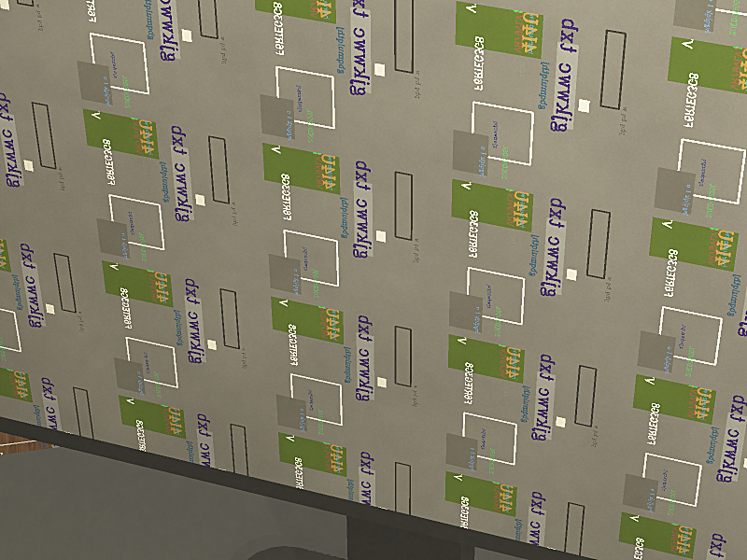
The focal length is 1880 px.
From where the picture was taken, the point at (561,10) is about 65.7 cm away.
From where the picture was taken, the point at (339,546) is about 102.8 cm away.
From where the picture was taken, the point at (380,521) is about 84.8 cm away.
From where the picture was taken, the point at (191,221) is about 77.5 cm away.
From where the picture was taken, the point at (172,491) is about 106.2 cm away.
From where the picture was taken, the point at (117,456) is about 88.1 cm away.
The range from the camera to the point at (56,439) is 88.8 cm.
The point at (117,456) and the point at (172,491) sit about 18.4 cm from each other.
